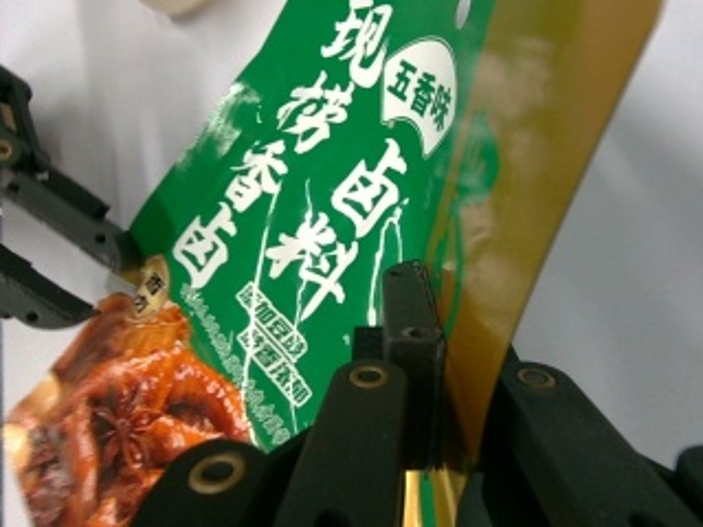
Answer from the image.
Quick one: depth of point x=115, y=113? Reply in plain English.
The depth is 229 millimetres.
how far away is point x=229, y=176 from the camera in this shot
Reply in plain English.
172 millimetres.
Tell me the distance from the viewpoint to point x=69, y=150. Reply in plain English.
Somewhere near 237 millimetres.
